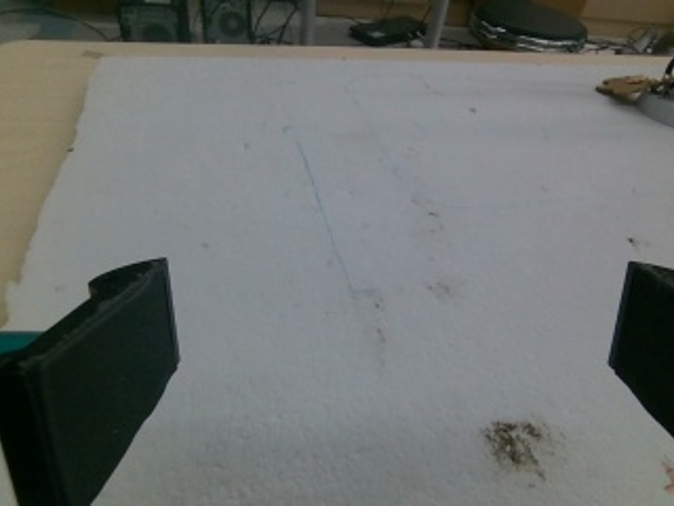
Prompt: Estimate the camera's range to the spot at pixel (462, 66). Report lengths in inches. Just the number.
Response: 16.4

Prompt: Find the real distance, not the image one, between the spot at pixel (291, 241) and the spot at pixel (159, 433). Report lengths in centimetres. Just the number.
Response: 10.6

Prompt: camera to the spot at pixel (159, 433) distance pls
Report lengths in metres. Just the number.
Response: 0.156

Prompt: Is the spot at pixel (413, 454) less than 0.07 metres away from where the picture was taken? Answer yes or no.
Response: no

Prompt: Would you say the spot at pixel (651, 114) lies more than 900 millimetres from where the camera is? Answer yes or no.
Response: no

